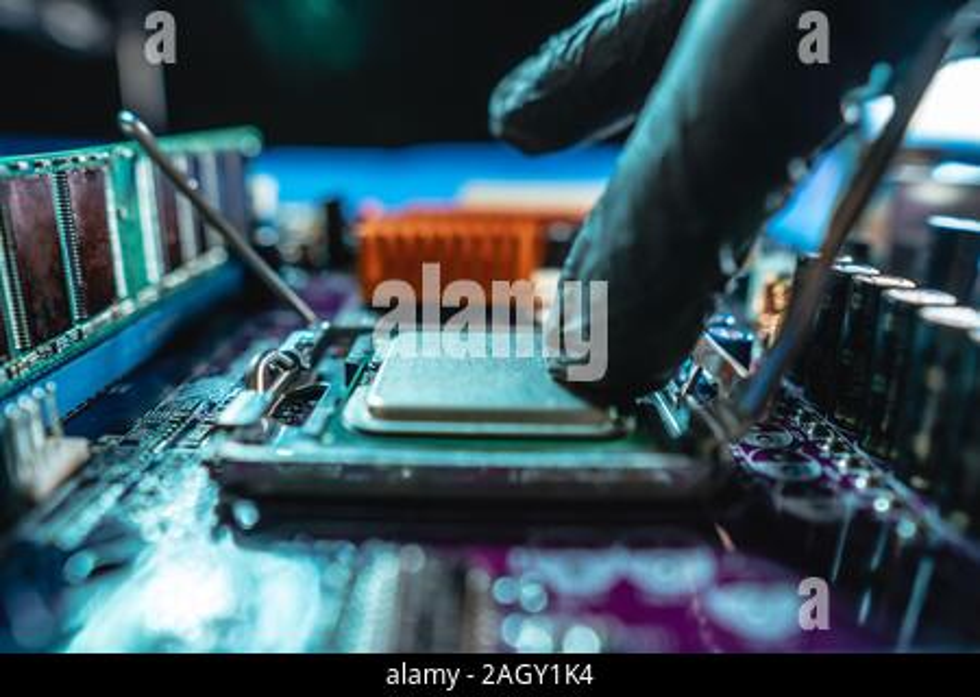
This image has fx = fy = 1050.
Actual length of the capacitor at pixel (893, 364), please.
Somewhere around 0.020 metres.
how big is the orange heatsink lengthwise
Maybe 0.039 metres.
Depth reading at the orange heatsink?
About 0.190 metres from the camera.
